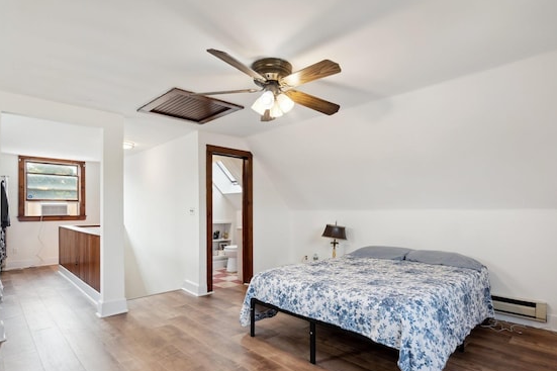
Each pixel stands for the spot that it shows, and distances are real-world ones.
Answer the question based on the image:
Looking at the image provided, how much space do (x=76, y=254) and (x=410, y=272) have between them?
5.07 metres

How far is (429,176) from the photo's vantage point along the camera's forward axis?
12.0ft

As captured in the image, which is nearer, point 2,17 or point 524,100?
point 2,17

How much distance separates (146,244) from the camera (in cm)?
606

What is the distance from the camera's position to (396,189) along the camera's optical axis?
4.07 metres

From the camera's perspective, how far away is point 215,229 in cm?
721

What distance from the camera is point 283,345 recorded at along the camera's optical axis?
2.86 metres

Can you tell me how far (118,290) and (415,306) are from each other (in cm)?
343

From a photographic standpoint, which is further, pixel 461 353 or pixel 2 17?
pixel 461 353

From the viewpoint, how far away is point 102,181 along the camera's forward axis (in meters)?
3.82

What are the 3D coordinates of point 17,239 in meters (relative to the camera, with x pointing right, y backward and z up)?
(-5.26, -6.58, -1.10)

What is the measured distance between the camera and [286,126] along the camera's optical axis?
14.4 ft

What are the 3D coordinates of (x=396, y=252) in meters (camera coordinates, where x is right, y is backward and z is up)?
(1.54, -3.92, -0.87)

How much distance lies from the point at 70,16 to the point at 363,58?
197 cm

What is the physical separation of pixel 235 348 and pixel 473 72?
3.21 meters

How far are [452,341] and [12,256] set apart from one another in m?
7.90

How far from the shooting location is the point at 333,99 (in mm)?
3320

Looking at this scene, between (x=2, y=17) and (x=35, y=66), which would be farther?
(x=35, y=66)

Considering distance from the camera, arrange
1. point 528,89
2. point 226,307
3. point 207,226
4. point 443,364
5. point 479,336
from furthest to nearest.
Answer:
1. point 207,226
2. point 226,307
3. point 479,336
4. point 528,89
5. point 443,364

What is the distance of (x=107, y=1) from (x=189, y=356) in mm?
2654

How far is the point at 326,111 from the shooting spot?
276 cm

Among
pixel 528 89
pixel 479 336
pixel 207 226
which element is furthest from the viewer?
pixel 207 226

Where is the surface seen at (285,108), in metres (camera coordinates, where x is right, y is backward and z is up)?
(0.06, -2.51, 0.61)
